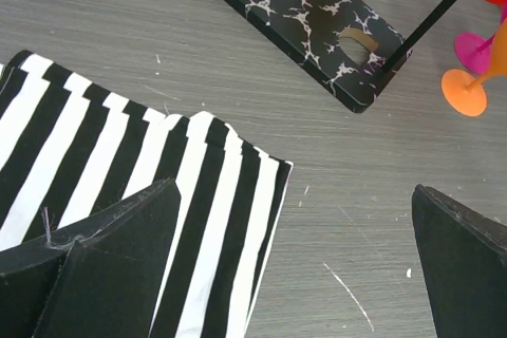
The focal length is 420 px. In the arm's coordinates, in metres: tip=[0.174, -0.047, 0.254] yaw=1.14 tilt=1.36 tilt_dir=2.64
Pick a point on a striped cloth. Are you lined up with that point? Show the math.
Striped cloth: pixel (58, 147)
Where the gripper would land if lowered vertically: (204, 280)
Offset right in the image ≈ -0.134 m
Offset up in the image ≈ 0.101 m
Image right, in the arm's axes = (cos(yaw), sin(yaw)) = (cos(1.14), sin(1.14)) = (0.418, 0.909)
Image up, in the arm's axes = (-sin(yaw), cos(yaw)) = (-0.909, 0.418)
Move = offset right × image right + offset up × image up = -0.134 × (0.418, 0.909) + 0.101 × (-0.909, 0.418) = (-0.148, -0.080) m
New position = tip + move = (0.174, -0.047) + (-0.148, -0.080) = (0.026, -0.127) m
Length of the move = √((-0.148)² + (-0.080)²) = 0.168 m
Lined up (within 0.02 m)? 0.168 ≥ 0.02, so no
